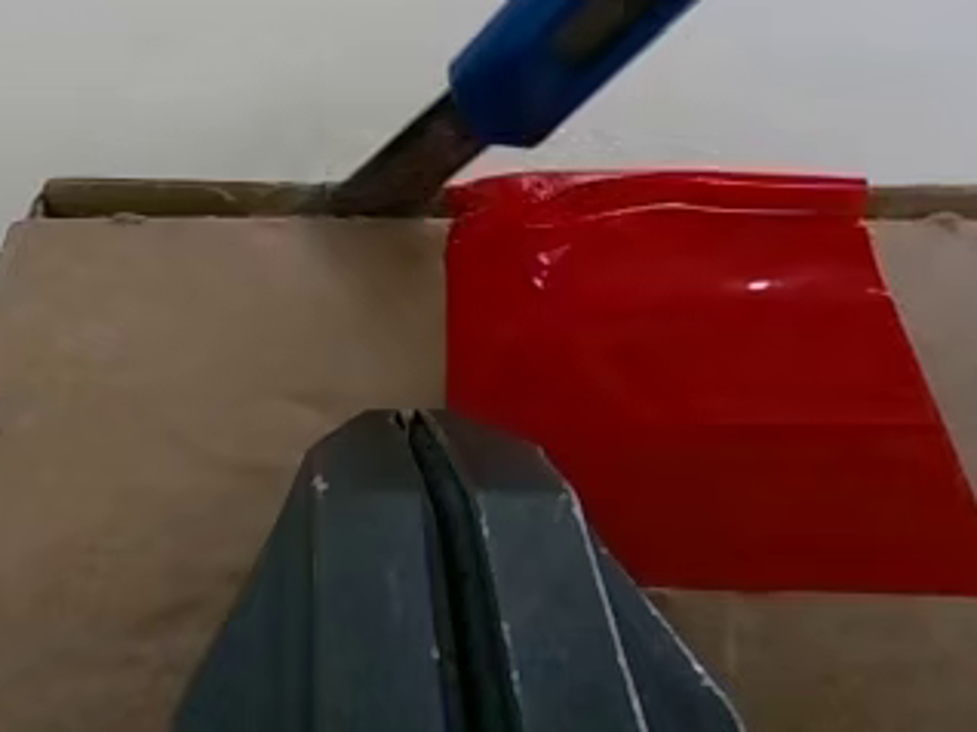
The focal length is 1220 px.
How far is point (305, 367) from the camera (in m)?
0.12
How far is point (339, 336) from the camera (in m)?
0.12
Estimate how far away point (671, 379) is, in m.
0.11
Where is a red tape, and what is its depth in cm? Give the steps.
Location: (683, 330)
Opposite edges: (450, 384), (923, 384)
Size in the image = 923 - 450 = 473 px
Actual size ≈ 4.4 cm
Distance from the camera = focal length × actual size / size in the image = 1220 × 4.4 / 473 = 11.3 cm
